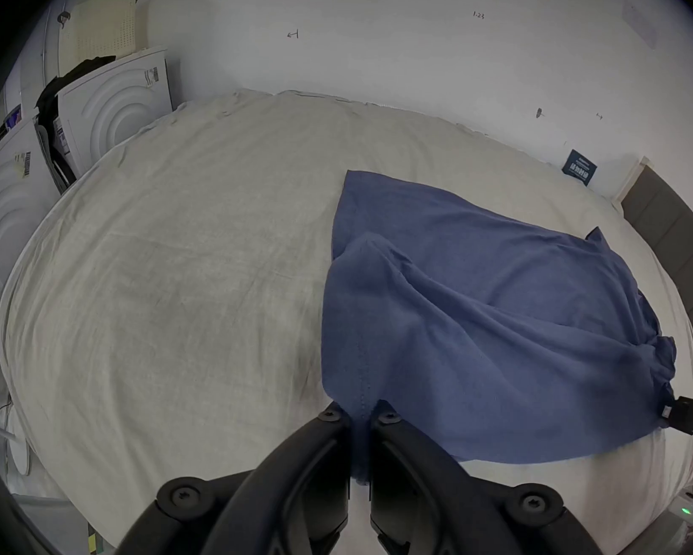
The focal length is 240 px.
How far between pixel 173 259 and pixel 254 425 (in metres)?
0.190

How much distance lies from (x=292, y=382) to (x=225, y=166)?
1.108 ft

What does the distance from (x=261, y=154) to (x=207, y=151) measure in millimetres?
126

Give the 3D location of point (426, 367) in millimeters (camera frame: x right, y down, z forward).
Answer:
(55, 62, 152)

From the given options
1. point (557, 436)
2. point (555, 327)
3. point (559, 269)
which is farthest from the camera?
point (559, 269)

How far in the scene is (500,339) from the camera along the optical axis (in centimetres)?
17.4

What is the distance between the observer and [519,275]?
23.4 centimetres

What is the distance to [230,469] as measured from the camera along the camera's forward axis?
4.66 inches

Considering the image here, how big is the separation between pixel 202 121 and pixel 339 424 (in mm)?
760

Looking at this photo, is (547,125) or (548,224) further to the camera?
(547,125)

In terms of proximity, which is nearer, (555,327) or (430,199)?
(555,327)

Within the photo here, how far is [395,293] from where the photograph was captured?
0.599ft

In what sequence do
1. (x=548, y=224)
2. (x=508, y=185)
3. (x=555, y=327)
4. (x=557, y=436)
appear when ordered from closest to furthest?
1. (x=557, y=436)
2. (x=555, y=327)
3. (x=548, y=224)
4. (x=508, y=185)

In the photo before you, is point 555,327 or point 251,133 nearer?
point 555,327

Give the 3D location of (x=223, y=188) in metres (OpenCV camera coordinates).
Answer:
(-0.170, -0.124, 0.292)

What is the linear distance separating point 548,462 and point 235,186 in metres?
0.465

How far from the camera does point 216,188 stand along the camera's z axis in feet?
0.957

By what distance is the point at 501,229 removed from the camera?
279 millimetres

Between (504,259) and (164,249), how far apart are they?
1.294ft

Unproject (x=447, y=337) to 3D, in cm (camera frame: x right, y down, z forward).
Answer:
(7.6, 4.5, 16.6)

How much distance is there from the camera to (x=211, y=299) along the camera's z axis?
0.196m

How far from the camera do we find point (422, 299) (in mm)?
178

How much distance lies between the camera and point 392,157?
1.211 ft
